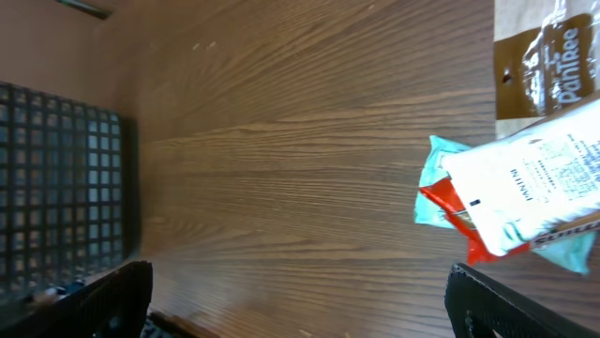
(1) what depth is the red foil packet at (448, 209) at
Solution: From where the picture was taken, the red foil packet at (448, 209) is about 22.2 cm away.
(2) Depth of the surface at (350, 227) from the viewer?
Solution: The surface at (350, 227) sits 36.3 cm from the camera.
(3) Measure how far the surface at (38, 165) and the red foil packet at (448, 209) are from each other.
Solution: The segment joining the surface at (38, 165) and the red foil packet at (448, 209) has a length of 66.6 cm.
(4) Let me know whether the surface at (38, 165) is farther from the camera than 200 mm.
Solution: Yes.
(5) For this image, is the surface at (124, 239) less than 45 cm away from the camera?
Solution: No.
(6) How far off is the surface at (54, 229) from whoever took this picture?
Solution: The range from the camera to the surface at (54, 229) is 55.6 cm.
